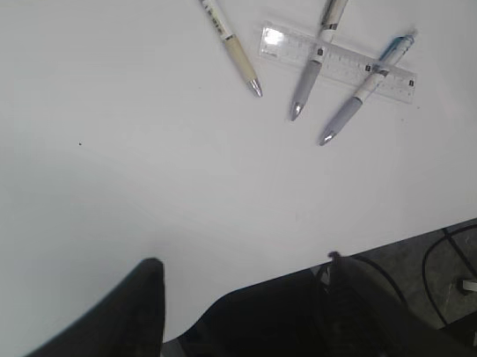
Question: Give the along-axis distance from the fingertip plane to the pen near (216, 12). Answer in mm. A rough figure will do. Number only.
Answer: 270

Question: Before grasping the pen near (216, 12), what lateral and vertical alignment move is needed? Answer in mm. A rough figure will do. Number only. Use signs: + is right and down.
Answer: (-23, -69)

Question: Is the ruler near (283, 46) inside 100 mm of the manipulator's finger tips?
Answer: nope

